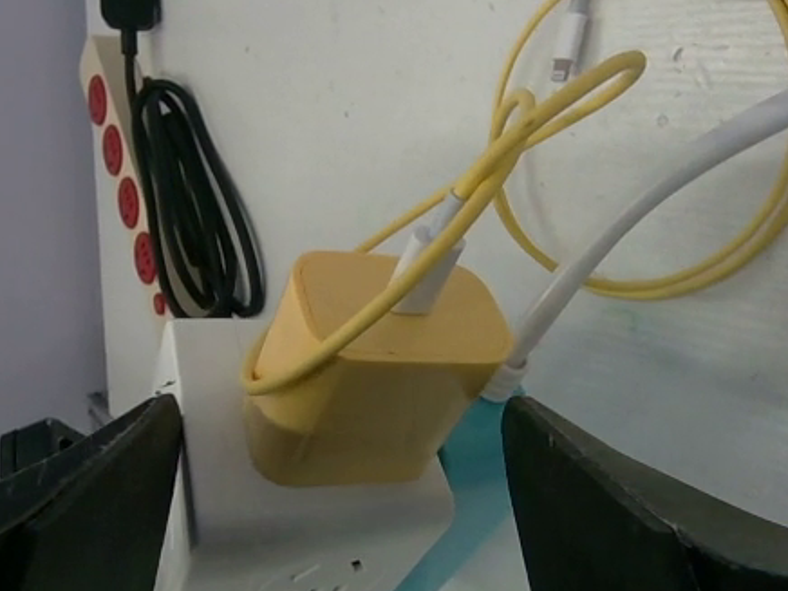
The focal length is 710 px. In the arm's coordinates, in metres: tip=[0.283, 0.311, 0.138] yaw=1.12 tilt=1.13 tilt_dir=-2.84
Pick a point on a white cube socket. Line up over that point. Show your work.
White cube socket: at (297, 544)
Where the gripper would land: (340, 414)
Gap right in the image ≈ 0.002 m
Gap up in the image ≈ -0.025 m
Image right, in the arm's axes = (cos(yaw), sin(yaw)) = (cos(1.12), sin(1.12)) = (0.436, 0.900)
Image up, in the arm's axes = (-sin(yaw), cos(yaw)) = (-0.900, 0.436)
Move = gap right × image right + gap up × image up = 0.002 × (0.436, 0.900) + (-0.025) × (-0.900, 0.436) = (0.023, -0.009) m
Goal = tip + move = (0.283, 0.311) + (0.023, -0.009) = (0.306, 0.302) m
Distance to move = √(0.023² + (-0.009)²) = 0.025 m
Lined up already (within 0.02 m)? 0.025 ≥ 0.02, so no
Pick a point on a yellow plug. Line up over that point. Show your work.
Yellow plug: at (378, 364)
Where the gripper would land: (340, 414)
Gap right in the image ≈ 0.026 m
Gap up in the image ≈ 0.017 m
Image right, in the arm's axes = (cos(yaw), sin(yaw)) = (cos(1.12), sin(1.12)) = (0.436, 0.900)
Image up, in the arm's axes = (-sin(yaw), cos(yaw)) = (-0.900, 0.436)
Move = gap right × image right + gap up × image up = 0.026 × (0.436, 0.900) + 0.017 × (-0.900, 0.436) = (-0.004, 0.031) m
Goal = tip + move = (0.283, 0.311) + (-0.004, 0.031) = (0.279, 0.342) m
Distance to move = √((-0.004)² + 0.031²) = 0.031 m
Lined up already (within 0.02 m)? 0.031 ≥ 0.02, so no
